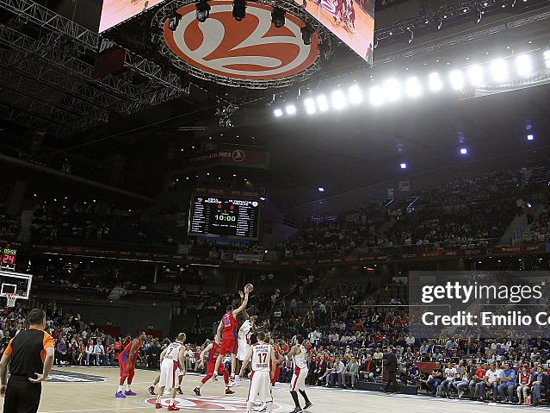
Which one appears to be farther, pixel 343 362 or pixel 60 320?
pixel 60 320

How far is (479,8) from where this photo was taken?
1301 centimetres

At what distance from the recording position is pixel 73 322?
2984 centimetres

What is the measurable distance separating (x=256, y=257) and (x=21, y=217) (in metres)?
14.7

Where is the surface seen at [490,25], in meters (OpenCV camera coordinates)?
(5.49, -4.61, 13.63)

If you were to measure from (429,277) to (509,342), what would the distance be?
25.8ft

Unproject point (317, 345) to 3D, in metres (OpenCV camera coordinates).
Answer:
(1.86, 6.02, 23.87)

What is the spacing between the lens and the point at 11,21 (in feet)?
63.1

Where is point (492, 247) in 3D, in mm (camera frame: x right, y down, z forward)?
(10004, 1903, 24545)

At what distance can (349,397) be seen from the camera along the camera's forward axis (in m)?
15.2

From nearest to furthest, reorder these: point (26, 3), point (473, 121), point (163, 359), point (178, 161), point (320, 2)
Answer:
1. point (320, 2)
2. point (163, 359)
3. point (26, 3)
4. point (473, 121)
5. point (178, 161)

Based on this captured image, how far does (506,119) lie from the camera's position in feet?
81.1

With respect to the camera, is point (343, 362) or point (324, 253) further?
point (324, 253)

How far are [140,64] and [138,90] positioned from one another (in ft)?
11.2

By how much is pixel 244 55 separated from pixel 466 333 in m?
13.9

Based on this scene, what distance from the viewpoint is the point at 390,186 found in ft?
113

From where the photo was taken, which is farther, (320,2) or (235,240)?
(235,240)

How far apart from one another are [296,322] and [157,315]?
1123cm

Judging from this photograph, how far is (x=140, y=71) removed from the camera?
18.1 meters

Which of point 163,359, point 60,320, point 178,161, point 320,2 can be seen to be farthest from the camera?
point 178,161

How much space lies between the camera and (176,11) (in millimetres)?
10274

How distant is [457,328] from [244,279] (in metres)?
18.9

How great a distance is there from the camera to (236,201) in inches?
1217
